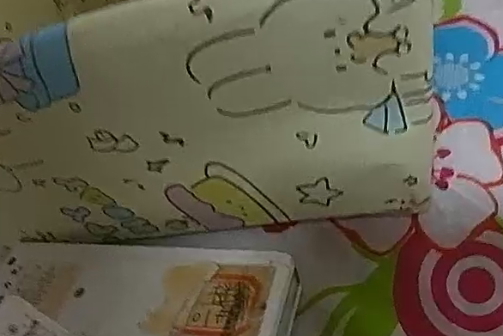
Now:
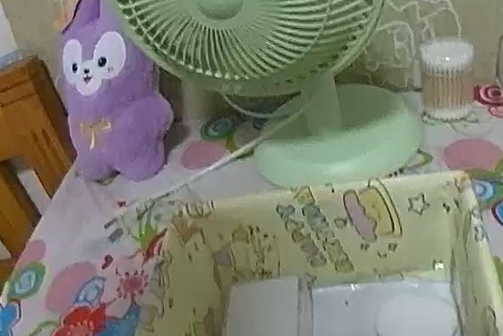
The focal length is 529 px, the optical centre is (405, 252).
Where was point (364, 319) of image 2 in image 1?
hidden
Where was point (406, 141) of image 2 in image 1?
out of view
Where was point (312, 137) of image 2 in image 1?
out of view
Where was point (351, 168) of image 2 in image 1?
out of view
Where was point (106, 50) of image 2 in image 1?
out of view
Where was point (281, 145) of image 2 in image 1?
out of view
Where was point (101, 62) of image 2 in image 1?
out of view
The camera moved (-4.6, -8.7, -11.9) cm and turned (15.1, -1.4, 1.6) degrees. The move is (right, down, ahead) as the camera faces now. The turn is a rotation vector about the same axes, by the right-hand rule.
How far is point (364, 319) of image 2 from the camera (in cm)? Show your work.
Same point in image 1: hidden, so can't triangulate
Depth ≈ 36.4 cm
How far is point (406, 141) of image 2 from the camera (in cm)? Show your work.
Same point in image 1: out of view, so can't triangulate
Depth ≈ 50.4 cm
